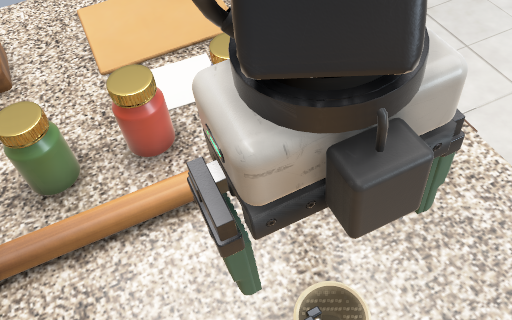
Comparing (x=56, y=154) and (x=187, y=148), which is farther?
(x=187, y=148)

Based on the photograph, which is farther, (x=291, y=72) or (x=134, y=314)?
(x=134, y=314)

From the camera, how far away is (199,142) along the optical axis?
1.899 ft

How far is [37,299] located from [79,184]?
0.14 meters

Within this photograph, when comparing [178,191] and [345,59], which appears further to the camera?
[178,191]

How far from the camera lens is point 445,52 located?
6.76 inches

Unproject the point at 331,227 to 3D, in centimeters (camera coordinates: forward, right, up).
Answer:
(49.1, 7.9, -7.0)

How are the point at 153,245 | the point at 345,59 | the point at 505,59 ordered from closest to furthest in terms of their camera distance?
the point at 345,59 → the point at 153,245 → the point at 505,59

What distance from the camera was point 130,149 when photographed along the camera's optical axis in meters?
0.57

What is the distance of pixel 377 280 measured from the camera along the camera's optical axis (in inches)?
17.77

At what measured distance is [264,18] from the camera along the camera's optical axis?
13.7 cm

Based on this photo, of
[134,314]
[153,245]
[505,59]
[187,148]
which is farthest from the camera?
[505,59]

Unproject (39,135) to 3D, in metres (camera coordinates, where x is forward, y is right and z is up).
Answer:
(0.486, -0.223, 0.025)

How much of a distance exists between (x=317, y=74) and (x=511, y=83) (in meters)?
1.97

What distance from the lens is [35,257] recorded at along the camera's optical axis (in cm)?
47.1

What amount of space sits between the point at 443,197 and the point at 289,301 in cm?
20.1

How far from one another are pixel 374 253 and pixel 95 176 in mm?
328

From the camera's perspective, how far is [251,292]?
0.24 m

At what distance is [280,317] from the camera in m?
0.44

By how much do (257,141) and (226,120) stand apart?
0.01 m

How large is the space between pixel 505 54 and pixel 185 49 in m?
1.70

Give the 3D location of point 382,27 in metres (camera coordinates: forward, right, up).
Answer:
(0.135, 0.036, 0.038)

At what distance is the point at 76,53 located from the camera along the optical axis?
27.93 inches
